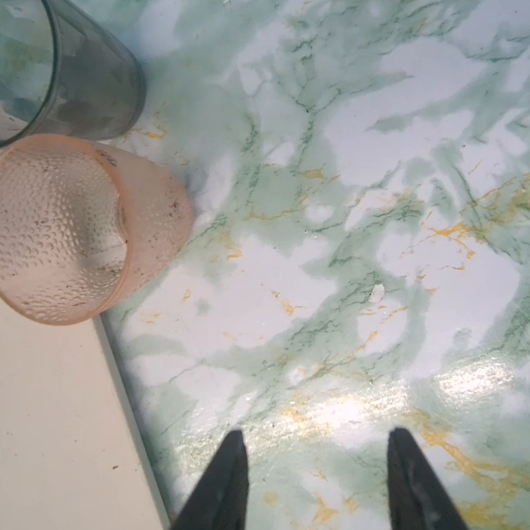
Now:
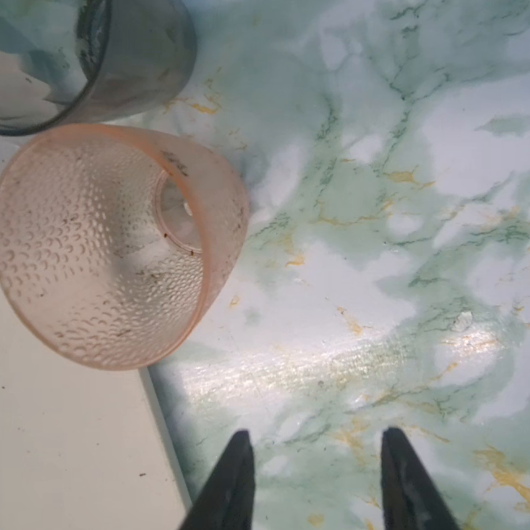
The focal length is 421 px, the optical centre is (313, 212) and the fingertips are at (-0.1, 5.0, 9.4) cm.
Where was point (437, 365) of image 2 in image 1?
[360, 335]
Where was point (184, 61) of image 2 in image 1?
[134, 97]
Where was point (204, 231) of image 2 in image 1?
[132, 213]
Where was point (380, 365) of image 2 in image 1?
[313, 340]
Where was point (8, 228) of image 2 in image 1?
out of view
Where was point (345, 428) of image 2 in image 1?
[288, 403]
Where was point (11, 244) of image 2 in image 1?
out of view
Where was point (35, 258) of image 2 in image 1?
[10, 248]
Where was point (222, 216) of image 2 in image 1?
[151, 204]
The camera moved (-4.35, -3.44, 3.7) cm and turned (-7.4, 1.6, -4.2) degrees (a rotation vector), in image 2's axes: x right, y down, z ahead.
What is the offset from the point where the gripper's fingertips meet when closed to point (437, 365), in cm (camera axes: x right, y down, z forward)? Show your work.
In image 1: (360, 335)
Lens distortion: small
With the camera's turn undone = (360, 335) rotated by (7.4, -1.6, 4.2) degrees = (340, 280)
Parallax in x = 340 - 437 = -97 px
Pixels from centre = 340 - 313 = 27 px
Depth = (focal length · move right - pixels from centre · move ahead) / parallax = (421 · (-4.35) - 27 · 3.7) / (-97) = (-1831.35 - 99.9) / (-97) = -1931.25 / (-97) = 19.9 cm
Right of the camera ≈ 5.8 cm
Down from the camera ≈ 6.8 cm
From the fingertips = (right, down, depth) - fingertips = (5.8, 6.8, 19.9) - (-0.1, 5.0, 9.4) = (5.9, 1.8, 10.5) cm
Between the fingers? no
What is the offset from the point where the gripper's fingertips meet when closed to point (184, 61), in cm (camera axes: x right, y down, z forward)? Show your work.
In image 1: (134, 97)
Lens distortion: small
With the camera's turn undone = (134, 97) rotated by (7.4, -1.6, 4.2) degrees = (122, 20)
Parallax in x = 122 - 184 = -62 px
Pixels from centre = 122 - 313 = -191 px
Depth = (focal length · move right - pixels from centre · move ahead) / parallax = (421 · (-4.35) - (-191) · 3.7) / (-62) = (-1831.35 - (-706.7)) / (-62) = -1124.65 / (-62) = 18.1 cm
Right of the camera ≈ -5.6 cm
Down from the camera ≈ -6.1 cm
From the fingertips = (right, down, depth) - fingertips = (-5.6, -6.1, 18.1) - (-0.1, 5.0, 9.4) = (-5.5, -11.1, 8.7) cm
Between the fingers? no
